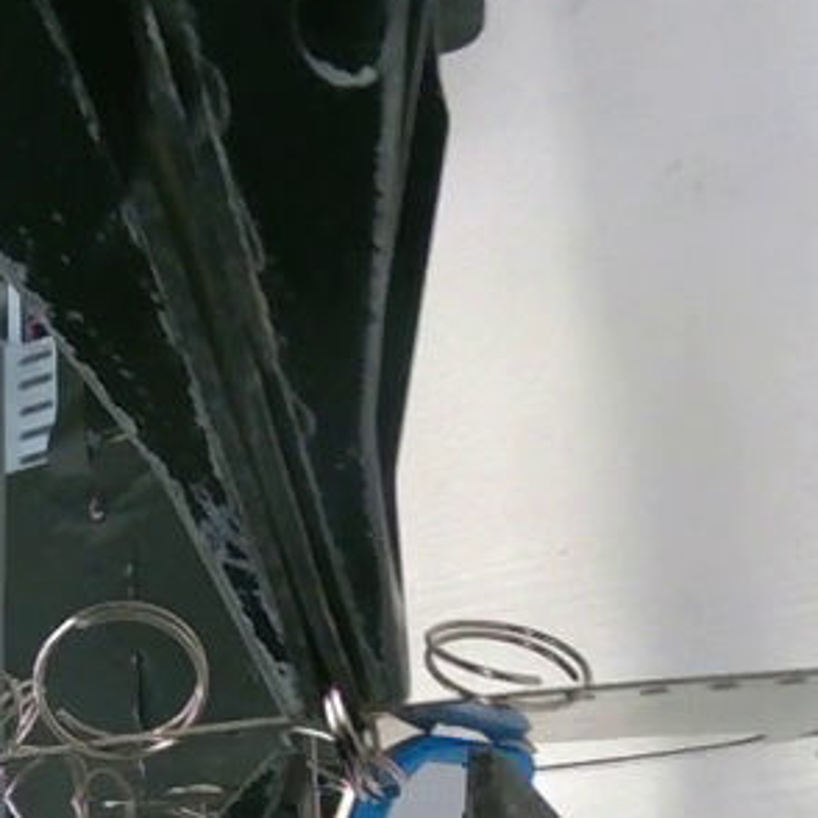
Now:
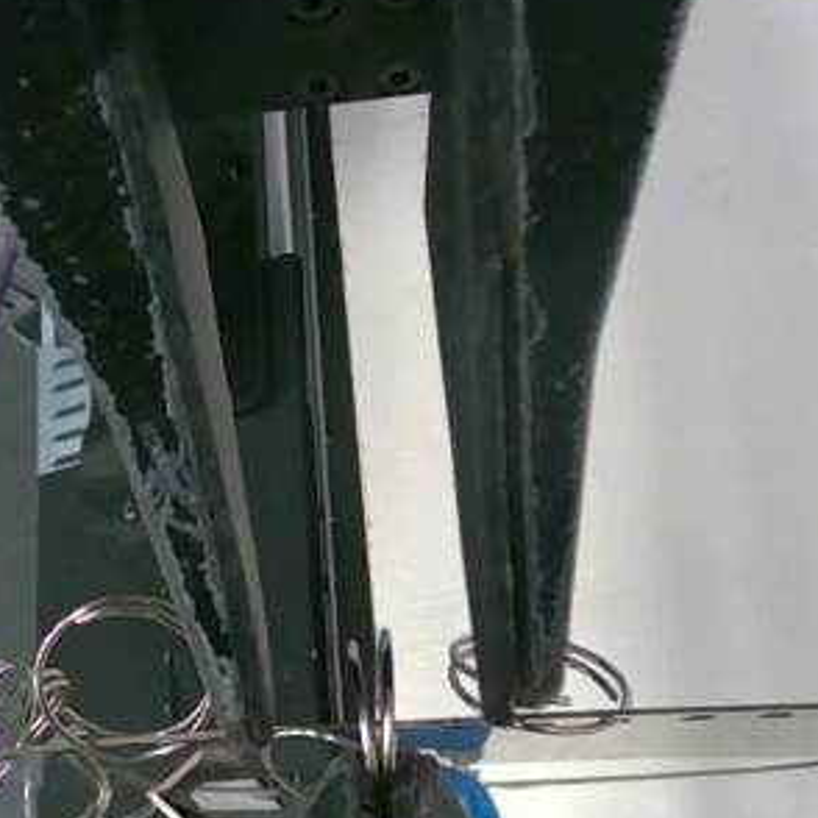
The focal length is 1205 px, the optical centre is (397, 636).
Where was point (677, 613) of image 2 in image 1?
[648, 613]
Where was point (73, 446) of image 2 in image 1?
[39, 444]
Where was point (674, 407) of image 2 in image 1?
[645, 402]
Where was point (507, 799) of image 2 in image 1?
hidden
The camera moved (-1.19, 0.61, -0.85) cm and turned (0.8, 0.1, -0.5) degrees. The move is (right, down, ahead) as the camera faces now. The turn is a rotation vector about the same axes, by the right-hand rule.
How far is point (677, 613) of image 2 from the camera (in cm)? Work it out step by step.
Match in image 1: (648, 613)
Lens distortion: small
Corrected for the turn = (648, 613) rotated by (-0.8, -0.1, 0.5) degrees = (646, 632)
Parallax in x = 646 − 677 = -31 px
Pixels from centre = 646 − 397 = 249 px
Depth = (focal length × move right − pixels from centre × move ahead) / parallax = (1205 × (-1.19) − 249 × (-0.85)) / (-31) = (-1433.95 − (-211.65)) / (-31) = -1222.3 / (-31) = 39.4 cm
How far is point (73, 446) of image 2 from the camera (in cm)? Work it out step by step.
Match in image 1: (39, 444)
Lens distortion: small
Corrected for the turn = (39, 444) rotated by (-0.8, -0.1, 0.5) degrees = (39, 458)
Parallax in x = 39 − 73 = -34 px
Pixels from centre = 39 − 397 = -358 px
Depth = (focal length × move right − pixels from centre × move ahead) / parallax = (1205 × (-1.19) − (-358) × (-0.85)) / (-34) = (-1433.95 − 304.3) / (-34) = -1738.25 / (-34) = 51.1 cm
